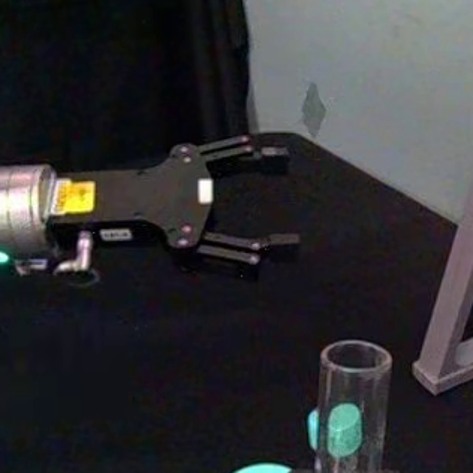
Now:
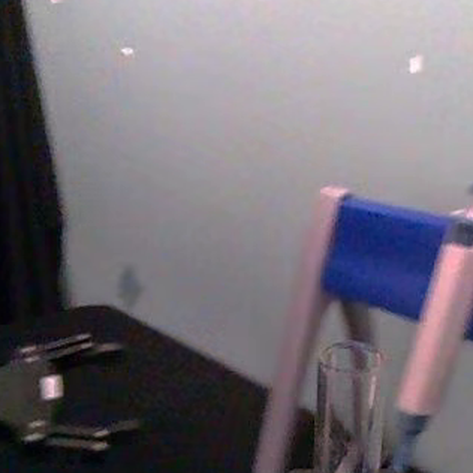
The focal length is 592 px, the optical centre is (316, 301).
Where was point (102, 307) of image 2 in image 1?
[287, 134]
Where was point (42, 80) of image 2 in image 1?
out of view
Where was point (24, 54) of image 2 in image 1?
out of view
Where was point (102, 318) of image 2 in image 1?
[284, 145]
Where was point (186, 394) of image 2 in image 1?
[364, 227]
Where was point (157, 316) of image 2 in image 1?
[341, 144]
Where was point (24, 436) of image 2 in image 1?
[175, 241]
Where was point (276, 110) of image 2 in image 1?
out of view
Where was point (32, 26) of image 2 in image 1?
out of view
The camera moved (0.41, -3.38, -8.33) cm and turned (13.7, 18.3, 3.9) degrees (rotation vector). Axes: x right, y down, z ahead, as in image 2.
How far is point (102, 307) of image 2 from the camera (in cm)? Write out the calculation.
Same point in image 1: (287, 134)
Lens distortion: small
Without the rotation = (287, 134) rotated by (-13.7, -18.3, -3.9) degrees = (85, 283)
Disparity in y = 283 - 307 = -24 px
Pixels from centre = 283 - 301 = -18 px
Depth = (focal length * move down - pixels from centre * move ahead) / disparity = (592 * (-3.38) - (-18) * (-8.33)) / (-24) = (-2000.96 - 149.94) / (-24) = -2150.9 / (-24) = 89.6 cm
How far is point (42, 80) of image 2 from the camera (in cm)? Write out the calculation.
Same point in image 1: out of view, so can't triangulate
Depth: about 88.6 cm
